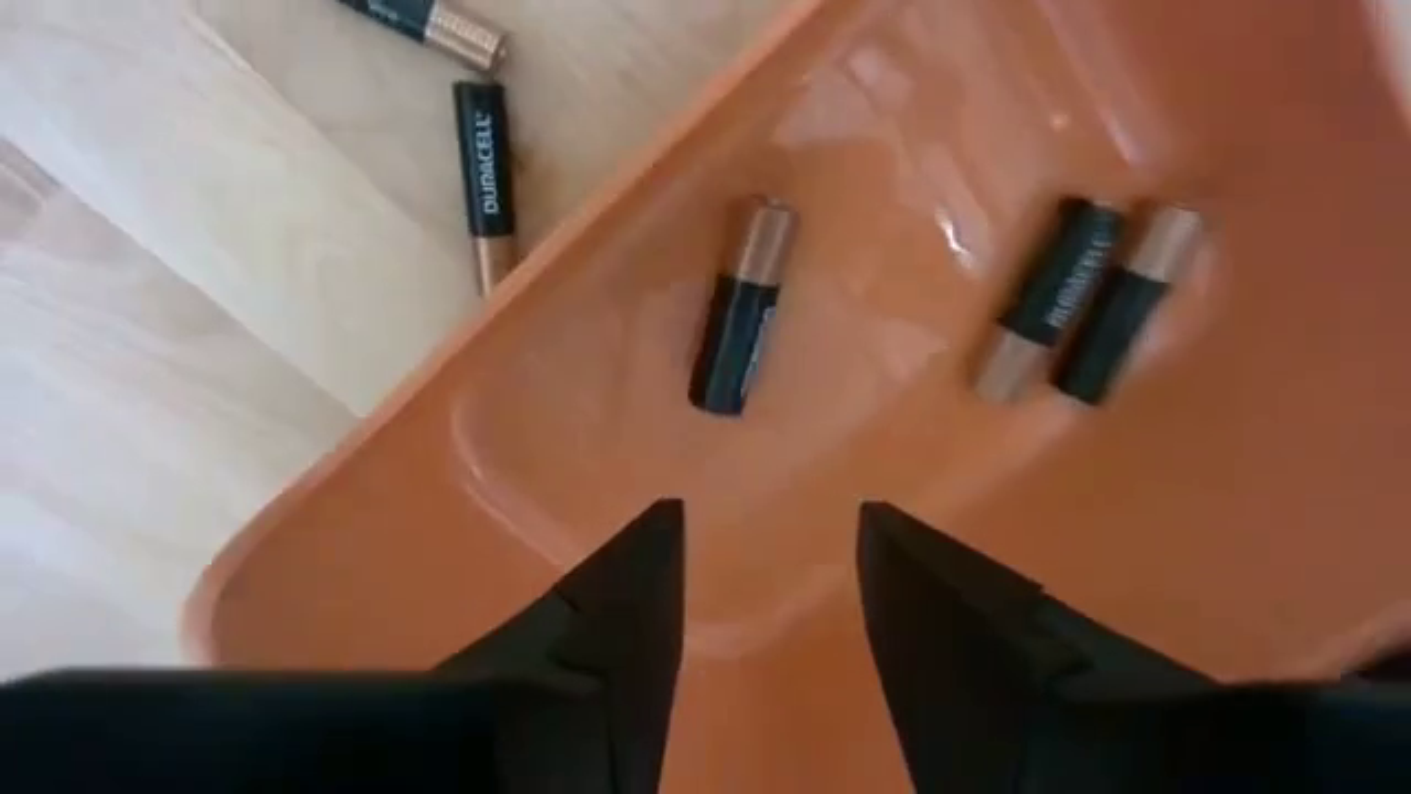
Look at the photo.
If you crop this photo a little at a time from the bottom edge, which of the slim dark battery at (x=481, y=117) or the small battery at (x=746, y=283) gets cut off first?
The small battery.
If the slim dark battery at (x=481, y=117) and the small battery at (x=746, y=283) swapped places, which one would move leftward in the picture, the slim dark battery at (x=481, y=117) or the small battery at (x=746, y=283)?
The small battery.
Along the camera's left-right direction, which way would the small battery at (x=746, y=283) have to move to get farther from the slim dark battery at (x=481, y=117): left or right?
Right.
